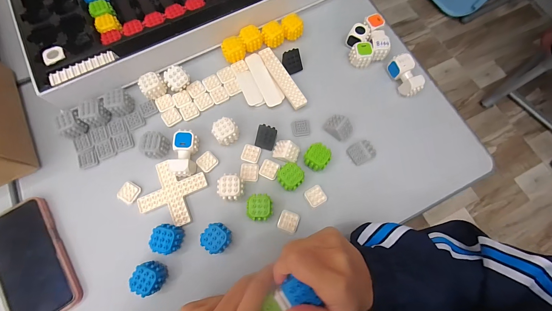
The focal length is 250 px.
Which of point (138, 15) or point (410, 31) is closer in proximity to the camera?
point (138, 15)

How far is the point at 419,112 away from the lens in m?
0.43

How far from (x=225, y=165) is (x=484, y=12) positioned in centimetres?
175.8

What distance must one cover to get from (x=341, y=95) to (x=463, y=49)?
1148 mm

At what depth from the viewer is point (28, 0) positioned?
1.380ft

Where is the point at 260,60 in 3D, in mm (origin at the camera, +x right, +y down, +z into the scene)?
(-27, -169, 437)

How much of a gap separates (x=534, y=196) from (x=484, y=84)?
53.4 centimetres

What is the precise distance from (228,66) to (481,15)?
1.63 m

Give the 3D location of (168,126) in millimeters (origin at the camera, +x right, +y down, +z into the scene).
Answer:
(-178, -48, 407)

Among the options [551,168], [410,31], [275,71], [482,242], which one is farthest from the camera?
[410,31]

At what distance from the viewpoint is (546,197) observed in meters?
1.01

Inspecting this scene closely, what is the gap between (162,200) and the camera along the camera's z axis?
0.37m

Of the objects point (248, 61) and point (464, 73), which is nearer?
point (248, 61)

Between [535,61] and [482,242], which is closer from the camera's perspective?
[482,242]

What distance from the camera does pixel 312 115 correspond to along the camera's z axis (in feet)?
1.37

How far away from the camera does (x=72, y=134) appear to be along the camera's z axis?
38.8 cm

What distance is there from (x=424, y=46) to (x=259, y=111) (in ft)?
3.88

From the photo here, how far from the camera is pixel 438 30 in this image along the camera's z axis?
4.175 feet

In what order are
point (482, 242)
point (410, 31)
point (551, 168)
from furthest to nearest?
1. point (410, 31)
2. point (551, 168)
3. point (482, 242)

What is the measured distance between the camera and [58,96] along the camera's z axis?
38.5 cm

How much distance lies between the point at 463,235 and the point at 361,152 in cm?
16.9

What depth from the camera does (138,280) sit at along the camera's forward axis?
0.31 m

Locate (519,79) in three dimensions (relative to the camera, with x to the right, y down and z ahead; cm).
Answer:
(99.2, -31.0, 100.4)
